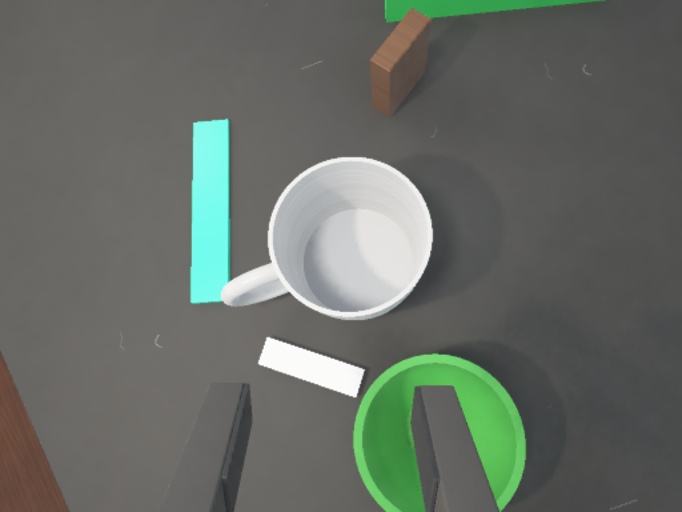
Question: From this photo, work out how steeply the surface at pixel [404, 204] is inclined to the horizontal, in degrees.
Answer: 87

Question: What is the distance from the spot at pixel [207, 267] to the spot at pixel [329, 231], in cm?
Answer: 9

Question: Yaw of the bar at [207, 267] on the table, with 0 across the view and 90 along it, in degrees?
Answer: 87

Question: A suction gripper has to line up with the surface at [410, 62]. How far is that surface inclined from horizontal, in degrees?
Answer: 90

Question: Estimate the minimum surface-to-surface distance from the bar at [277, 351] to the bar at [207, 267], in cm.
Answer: 4

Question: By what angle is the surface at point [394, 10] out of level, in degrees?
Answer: 90

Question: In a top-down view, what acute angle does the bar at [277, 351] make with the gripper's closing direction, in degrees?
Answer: 17

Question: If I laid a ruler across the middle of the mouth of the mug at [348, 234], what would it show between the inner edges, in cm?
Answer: 8

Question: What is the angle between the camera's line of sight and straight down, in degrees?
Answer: 13

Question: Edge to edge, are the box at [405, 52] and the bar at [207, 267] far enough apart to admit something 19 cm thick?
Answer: No.

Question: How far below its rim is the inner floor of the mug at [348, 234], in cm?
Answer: 7

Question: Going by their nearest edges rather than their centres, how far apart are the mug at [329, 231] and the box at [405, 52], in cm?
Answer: 6

